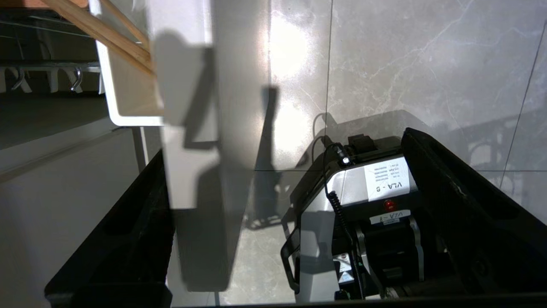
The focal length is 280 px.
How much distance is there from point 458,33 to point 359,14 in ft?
0.967

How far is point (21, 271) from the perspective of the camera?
0.247 metres

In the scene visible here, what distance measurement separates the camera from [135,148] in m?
0.446

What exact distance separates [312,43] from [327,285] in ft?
2.269

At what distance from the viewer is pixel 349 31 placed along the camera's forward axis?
79.4 cm

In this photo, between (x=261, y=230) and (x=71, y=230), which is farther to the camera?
(x=261, y=230)

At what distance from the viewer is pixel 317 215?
698mm

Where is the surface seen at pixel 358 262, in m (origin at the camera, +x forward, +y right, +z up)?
(0.778, 0.247, -0.297)

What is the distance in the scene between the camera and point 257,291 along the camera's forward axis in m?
1.090

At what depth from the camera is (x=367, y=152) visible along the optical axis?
70.1 cm

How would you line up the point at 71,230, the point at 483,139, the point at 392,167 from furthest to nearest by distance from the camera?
the point at 483,139, the point at 392,167, the point at 71,230

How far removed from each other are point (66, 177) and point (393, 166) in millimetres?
615

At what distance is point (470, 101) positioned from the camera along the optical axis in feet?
2.773

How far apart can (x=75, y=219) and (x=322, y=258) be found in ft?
1.933

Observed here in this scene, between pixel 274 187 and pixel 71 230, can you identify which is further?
pixel 274 187

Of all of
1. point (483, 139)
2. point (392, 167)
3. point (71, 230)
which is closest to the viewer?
point (71, 230)

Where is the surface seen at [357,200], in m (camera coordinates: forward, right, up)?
(0.677, 0.212, -0.105)

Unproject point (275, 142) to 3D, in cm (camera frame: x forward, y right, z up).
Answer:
(91.0, 1.4, 5.0)

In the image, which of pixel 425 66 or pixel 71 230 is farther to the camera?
pixel 425 66

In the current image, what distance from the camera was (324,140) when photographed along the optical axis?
0.894 m

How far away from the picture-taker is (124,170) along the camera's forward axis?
1.358 feet

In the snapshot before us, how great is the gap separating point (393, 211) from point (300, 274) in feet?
1.010

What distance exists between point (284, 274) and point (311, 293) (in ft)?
0.965
